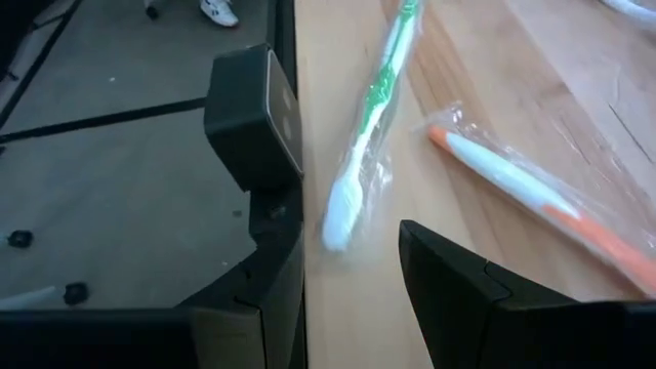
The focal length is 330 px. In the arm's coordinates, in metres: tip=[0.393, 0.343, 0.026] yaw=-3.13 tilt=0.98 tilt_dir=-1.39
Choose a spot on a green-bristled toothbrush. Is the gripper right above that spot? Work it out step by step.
Green-bristled toothbrush: at (344, 201)
Spot straight below the gripper: (369, 270)
Error right in the image ≈ -0.009 m
Error up in the image ≈ 0.030 m
Image right, in the arm's axes = (cos(yaw), sin(yaw)) = (cos(-3.13), sin(-3.13)) = (-1.000, -0.012)
Image up, in the arm's axes = (-sin(yaw), cos(yaw)) = (0.012, -1.000)
Move = error right · image right + error up · image up = -0.009 · (-1.000, -0.012) + 0.030 · (0.012, -1.000) = (0.009, -0.030) m
Goal = tip + move = (0.393, 0.343) + (0.009, -0.030) = (0.402, 0.313) m
Distance to move = √(0.009² + (-0.030)²) = 0.031 m
Lined up (within 0.02 m)? 0.031 ≥ 0.02, so no
